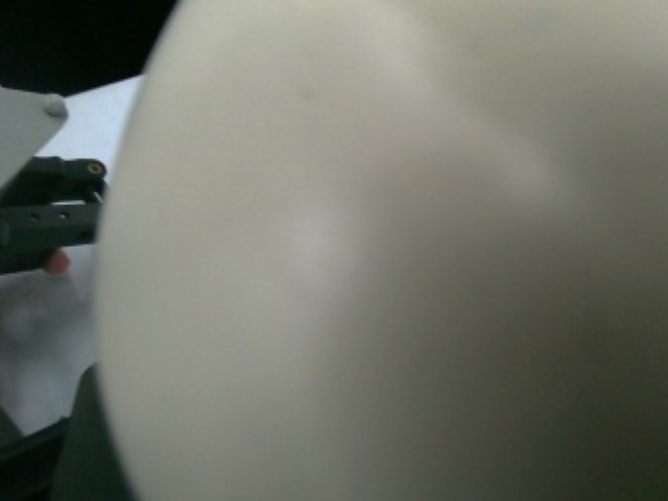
Input: Does the spot at pixel (21,180) or the spot at pixel (46,456) sit farther from the camera? Tell me briefly.
Output: The more distant is the spot at pixel (21,180).
Input: What depth would a depth sensor at the camera report for the spot at pixel (44,476)? Tell me briefly.
Output: It's roughly 14.9cm from the lens.
Input: Estimate the true distance between the spot at pixel (36,264) and the spot at pixel (46,456). Tell me briefly.
Output: Close to 9.3cm.
Input: For this image, determine the depth of the spot at pixel (49,399). Tell me briefly.
Output: Estimated at 20.5cm.
Input: What's the depth to the spot at pixel (122,101)? Tell me briefly.
Output: Approximately 33.2cm.
Input: How much distance separates the camera from the spot at pixel (36,264)? Tell me briefly.
Output: About 20.9cm.
